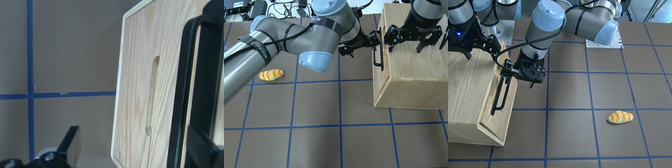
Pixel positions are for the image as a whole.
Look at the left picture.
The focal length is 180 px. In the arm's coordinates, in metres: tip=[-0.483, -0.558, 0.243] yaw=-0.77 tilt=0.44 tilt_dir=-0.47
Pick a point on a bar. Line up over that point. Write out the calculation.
Bar: pixel (182, 92)
Spot straight below the gripper: (82, 98)
Gap right in the image ~ 0.046 m
Gap up in the image ~ 0.033 m
Image right, in the arm's axes = (cos(yaw), sin(yaw)) = (cos(-0.77), sin(-0.77)) = (0.718, -0.696)
Image up, in the arm's axes = (-sin(yaw), cos(yaw)) = (0.696, 0.718)
Move = gap right * image right + gap up * image up = 0.046 * (0.718, -0.696) + 0.033 * (0.696, 0.718) = (0.056, -0.008) m
New position = tip + move = (-0.483, -0.558) + (0.056, -0.008) = (-0.427, -0.566) m
Length of the move = sqrt(0.056**2 + (-0.008)**2) = 0.057 m
Already lined up (within 0.02 m)? 0.057 >= 0.02, so no
